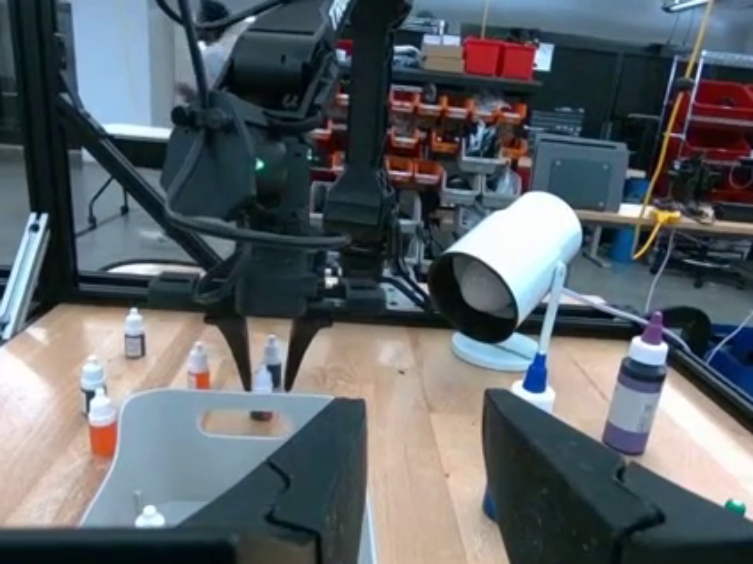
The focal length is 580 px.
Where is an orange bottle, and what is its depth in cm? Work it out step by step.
Location: (104, 415)
Endpoints: (102, 388), (102, 456)
Apparent size = 456 - 388 = 68 px
Physical size ≈ 4.8 cm
Depth = focal length · physical size / apparent size = 580 · 4.8 / 68 = 40.9 cm
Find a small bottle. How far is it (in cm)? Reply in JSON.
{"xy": [641, 378], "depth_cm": 45.0}
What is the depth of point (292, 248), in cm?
36.7
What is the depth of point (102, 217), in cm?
368.5
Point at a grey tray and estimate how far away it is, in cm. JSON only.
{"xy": [182, 463], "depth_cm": 36.5}
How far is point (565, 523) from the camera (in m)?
0.072
